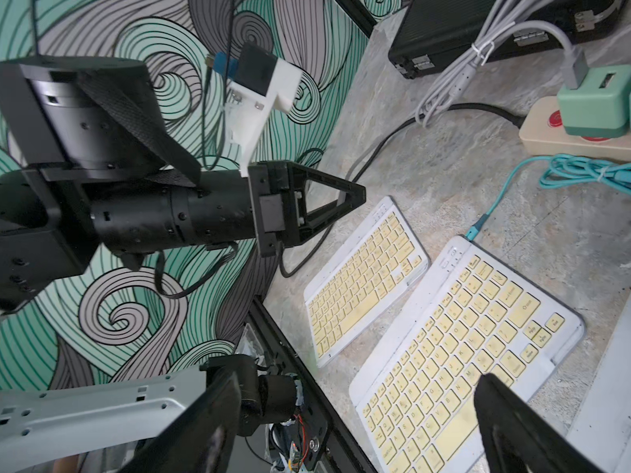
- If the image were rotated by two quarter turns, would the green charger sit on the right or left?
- left
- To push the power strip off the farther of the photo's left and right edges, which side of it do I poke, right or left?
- right
